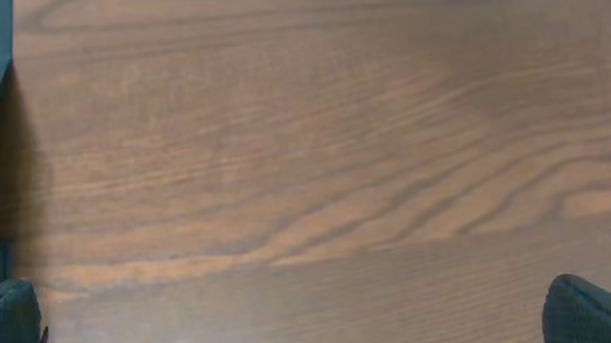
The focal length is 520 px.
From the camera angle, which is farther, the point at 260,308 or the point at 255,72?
the point at 255,72

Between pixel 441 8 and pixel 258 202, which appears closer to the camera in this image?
pixel 258 202

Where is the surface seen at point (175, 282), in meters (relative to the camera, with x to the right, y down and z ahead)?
(-0.099, 0.084, 0.400)

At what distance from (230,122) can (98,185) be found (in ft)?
0.387

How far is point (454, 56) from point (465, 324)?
213 mm

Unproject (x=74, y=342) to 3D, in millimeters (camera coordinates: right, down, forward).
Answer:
(-172, 127, 391)

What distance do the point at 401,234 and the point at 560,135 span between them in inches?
5.99

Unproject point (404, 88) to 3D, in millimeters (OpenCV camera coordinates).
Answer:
(82, -69, 433)

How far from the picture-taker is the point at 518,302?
39.3 centimetres

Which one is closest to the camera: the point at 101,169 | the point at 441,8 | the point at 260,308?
the point at 260,308

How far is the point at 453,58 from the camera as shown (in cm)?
43.9

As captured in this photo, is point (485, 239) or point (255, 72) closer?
point (485, 239)

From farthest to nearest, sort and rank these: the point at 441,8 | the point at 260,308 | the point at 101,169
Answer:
the point at 441,8 > the point at 101,169 > the point at 260,308

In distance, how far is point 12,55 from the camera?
1.465ft

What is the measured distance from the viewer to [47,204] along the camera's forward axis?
1.362ft

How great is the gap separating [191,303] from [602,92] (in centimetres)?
36.8

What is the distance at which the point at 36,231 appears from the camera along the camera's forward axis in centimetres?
41.0

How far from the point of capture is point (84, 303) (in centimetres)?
39.7

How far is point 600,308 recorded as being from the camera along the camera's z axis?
8.1 centimetres

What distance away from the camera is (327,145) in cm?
42.3

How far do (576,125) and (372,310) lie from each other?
22.0 cm

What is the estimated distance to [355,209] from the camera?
1.347ft

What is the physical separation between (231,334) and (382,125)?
0.651ft
